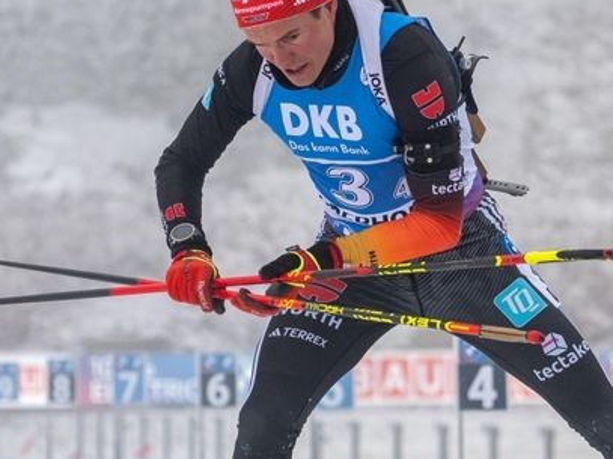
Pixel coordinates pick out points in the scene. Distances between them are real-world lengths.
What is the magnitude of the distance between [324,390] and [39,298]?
906 mm

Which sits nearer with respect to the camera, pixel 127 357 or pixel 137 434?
pixel 127 357

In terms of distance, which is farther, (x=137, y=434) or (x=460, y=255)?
(x=137, y=434)

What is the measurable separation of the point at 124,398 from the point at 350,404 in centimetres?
614

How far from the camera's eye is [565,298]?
6578 cm

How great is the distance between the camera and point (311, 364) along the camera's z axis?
6.16 metres

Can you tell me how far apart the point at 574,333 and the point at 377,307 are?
0.59 m

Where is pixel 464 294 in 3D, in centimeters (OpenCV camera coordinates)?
(47, 19, 617)

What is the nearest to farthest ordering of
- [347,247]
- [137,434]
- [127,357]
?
[347,247], [127,357], [137,434]

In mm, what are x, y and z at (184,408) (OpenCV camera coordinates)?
(-2407, 3539, 41036)

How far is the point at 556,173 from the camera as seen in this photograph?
73.2 meters

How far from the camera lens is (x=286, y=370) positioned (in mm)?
6156

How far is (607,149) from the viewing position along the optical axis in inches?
2924

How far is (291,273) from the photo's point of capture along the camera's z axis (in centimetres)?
586

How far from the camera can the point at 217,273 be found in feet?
20.1

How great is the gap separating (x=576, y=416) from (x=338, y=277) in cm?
91

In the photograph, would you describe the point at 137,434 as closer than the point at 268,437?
No

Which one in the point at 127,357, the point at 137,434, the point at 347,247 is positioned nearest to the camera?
the point at 347,247

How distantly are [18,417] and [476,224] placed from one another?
113ft

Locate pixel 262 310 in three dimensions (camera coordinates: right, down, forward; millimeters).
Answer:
(-130, 243, 6208)

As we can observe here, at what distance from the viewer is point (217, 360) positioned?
20927 millimetres

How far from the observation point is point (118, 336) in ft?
211

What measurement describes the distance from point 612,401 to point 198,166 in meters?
1.47
